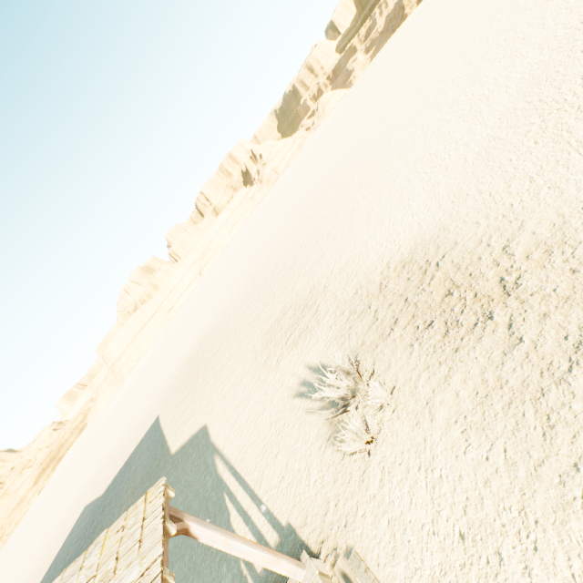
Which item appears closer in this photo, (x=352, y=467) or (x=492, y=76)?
(x=352, y=467)

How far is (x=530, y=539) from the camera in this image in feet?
11.2

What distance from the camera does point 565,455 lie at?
3.62 metres

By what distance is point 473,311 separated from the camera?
5934mm

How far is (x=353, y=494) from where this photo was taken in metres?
5.56

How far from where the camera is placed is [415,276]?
8.12 metres

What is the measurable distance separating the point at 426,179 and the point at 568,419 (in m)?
9.64

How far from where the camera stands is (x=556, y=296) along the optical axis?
4.84 metres

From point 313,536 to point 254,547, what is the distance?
167 cm

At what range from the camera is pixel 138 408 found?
33438 mm

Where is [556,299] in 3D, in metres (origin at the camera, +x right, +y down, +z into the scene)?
(4.38, 0.13, 4.82)

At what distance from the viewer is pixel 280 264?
2178 cm

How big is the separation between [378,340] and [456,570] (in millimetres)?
4590

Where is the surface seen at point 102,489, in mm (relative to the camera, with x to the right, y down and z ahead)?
(-14772, 15484, 22781)

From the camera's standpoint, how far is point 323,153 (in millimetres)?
42750

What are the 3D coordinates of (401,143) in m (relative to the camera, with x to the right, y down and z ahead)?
(6.21, -8.38, 16.50)

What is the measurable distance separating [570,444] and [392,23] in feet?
324

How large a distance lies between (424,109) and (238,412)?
19.1 m

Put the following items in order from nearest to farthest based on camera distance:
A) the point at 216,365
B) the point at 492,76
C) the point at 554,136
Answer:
the point at 554,136
the point at 492,76
the point at 216,365

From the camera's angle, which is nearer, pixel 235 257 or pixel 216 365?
pixel 216 365

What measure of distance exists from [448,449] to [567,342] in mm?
2417

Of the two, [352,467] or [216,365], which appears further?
[216,365]

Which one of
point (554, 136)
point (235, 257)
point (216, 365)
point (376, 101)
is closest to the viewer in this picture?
point (554, 136)
